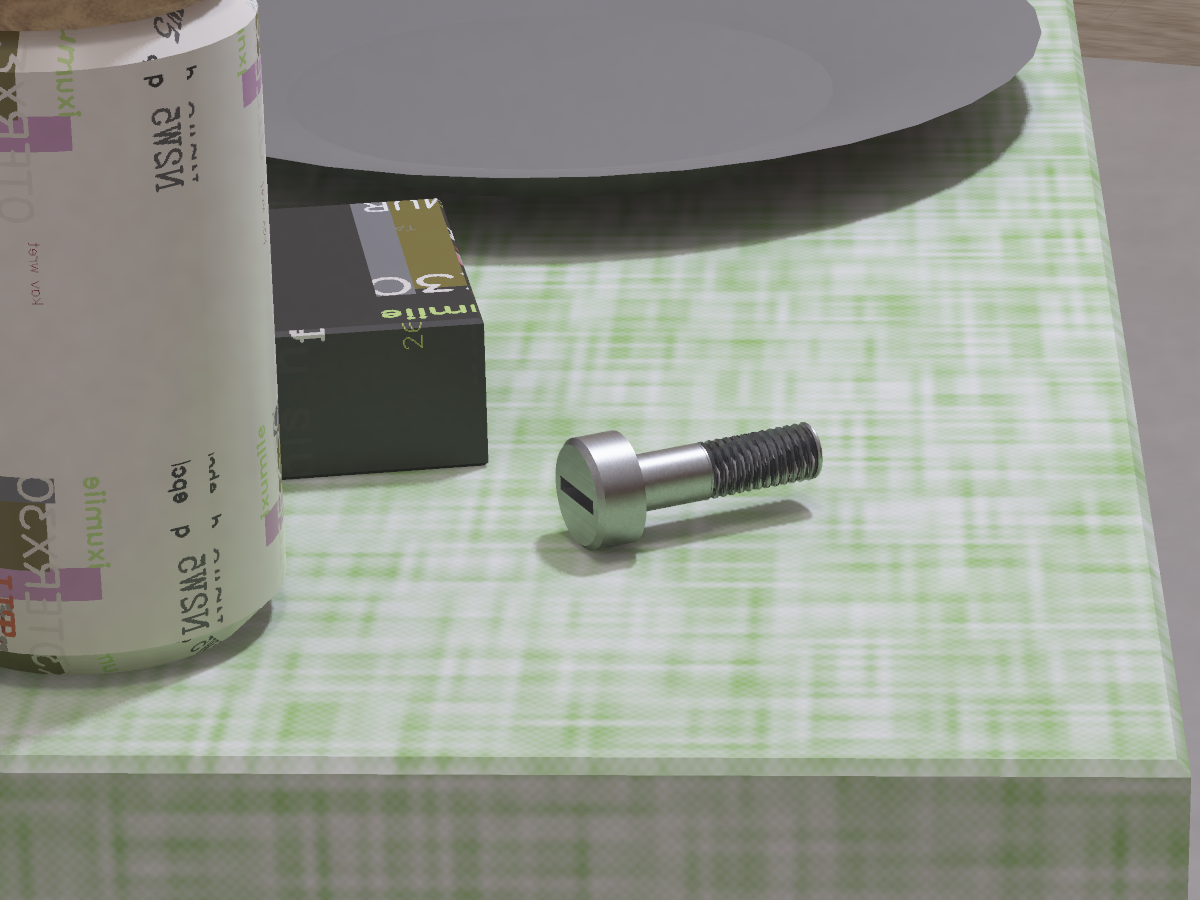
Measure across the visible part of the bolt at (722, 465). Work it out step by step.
True span ~ 4.5 cm
Edges: (558, 499), (820, 446)
Span in the image = sqrt((820 - 558)**2 + (499 - 446)**2) = 267 px
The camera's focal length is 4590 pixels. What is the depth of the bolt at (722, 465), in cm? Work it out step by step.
Depth = focal length * true span / span in the image = 4590 * 4.5 / 267 = 77.4 cm
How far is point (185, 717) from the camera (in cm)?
70.2
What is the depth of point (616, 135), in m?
0.96
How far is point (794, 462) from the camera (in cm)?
76.9
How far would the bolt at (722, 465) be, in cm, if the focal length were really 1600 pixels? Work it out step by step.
Depth = focal length * true span / span in the image = 1600 * 4.5 / 267 = 27.0 cm
